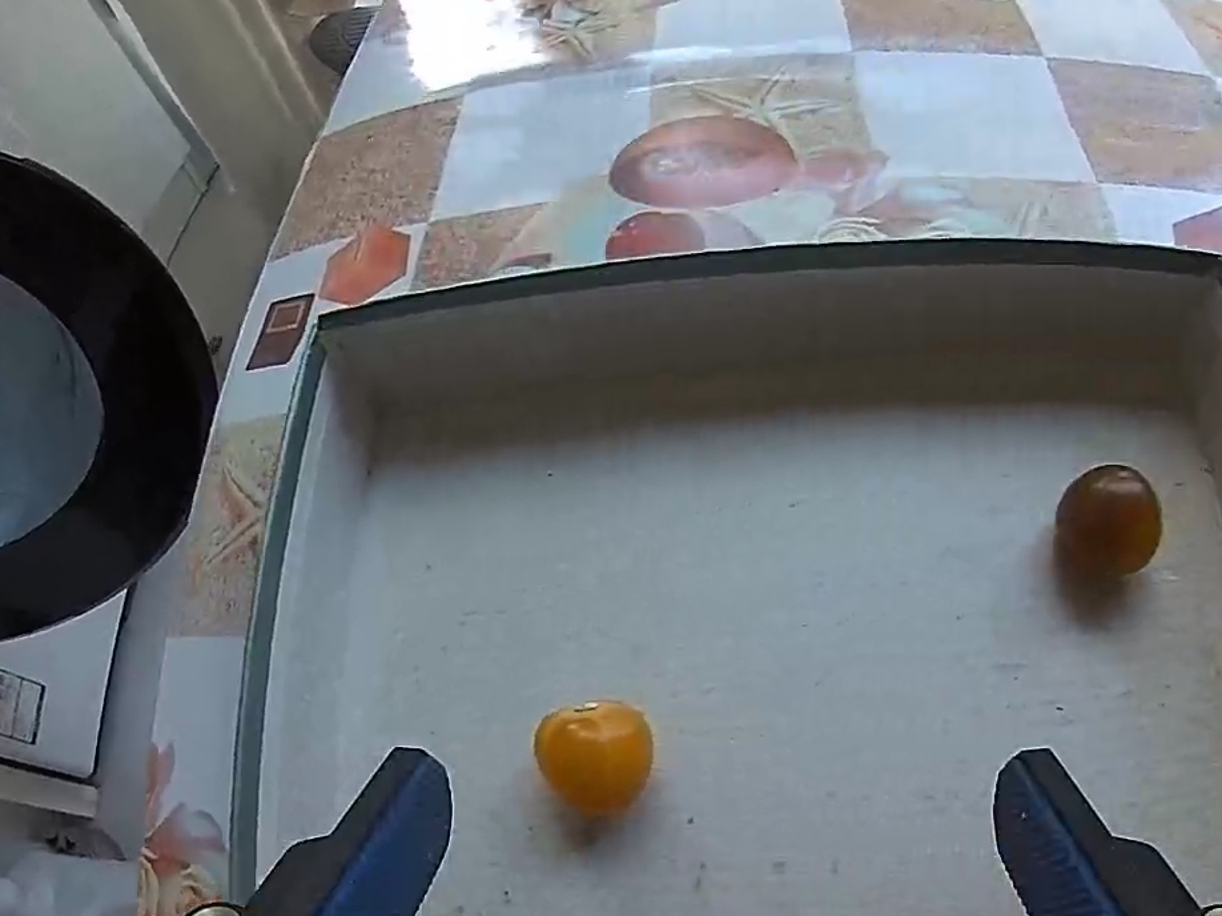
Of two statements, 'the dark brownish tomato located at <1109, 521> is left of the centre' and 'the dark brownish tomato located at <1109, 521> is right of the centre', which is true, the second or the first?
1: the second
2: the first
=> 1
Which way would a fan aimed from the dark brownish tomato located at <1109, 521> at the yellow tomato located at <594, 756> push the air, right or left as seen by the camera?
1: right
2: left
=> 2
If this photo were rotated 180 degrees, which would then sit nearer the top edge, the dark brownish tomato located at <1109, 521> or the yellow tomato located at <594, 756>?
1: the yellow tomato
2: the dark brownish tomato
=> 1
